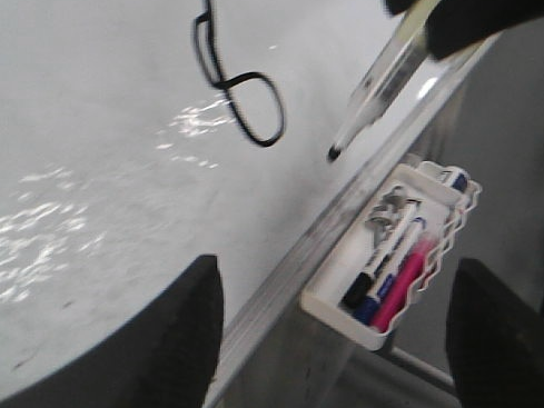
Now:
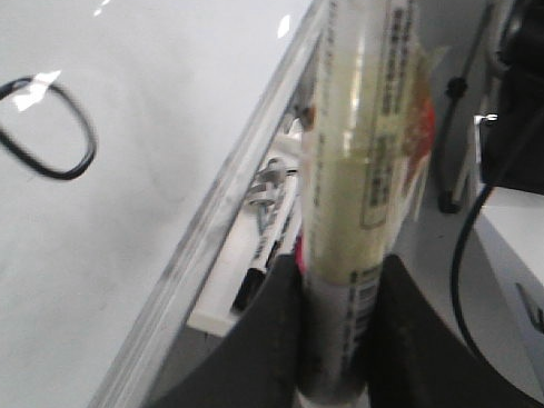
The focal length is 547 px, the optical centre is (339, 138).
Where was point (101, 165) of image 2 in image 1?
[284, 143]
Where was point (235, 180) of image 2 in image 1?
[369, 179]
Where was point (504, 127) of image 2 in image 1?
out of view
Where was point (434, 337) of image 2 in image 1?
on the gripper
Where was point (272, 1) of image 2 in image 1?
hidden
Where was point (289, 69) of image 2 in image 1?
[426, 104]
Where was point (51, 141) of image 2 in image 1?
[257, 119]
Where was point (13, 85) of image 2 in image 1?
[242, 77]
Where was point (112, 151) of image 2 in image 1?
[291, 136]
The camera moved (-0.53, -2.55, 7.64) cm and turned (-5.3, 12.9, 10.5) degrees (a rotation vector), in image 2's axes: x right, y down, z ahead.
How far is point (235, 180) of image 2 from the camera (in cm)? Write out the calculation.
In image 1: (369, 179)
Lens distortion: small
With the camera's turn undone = (369, 179) rotated by (5.3, -12.9, -10.5) degrees = (248, 134)
Disparity in y = 134 − 180 = -46 px
Pixels from centre = 134 − 138 = -4 px
Depth = (focal length × move down − pixels from centre × move ahead) ÷ disparity = (547 × (-2.55) − (-4) × 7.64) ÷ (-46) = (-1394.85 − (-30.56)) ÷ (-46) = -1364.29 ÷ (-46) = 29.7 cm
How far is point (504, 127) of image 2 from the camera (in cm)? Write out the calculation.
In image 1: out of view, so can't triangulate
Estimated depth ≈ 42.7 cm
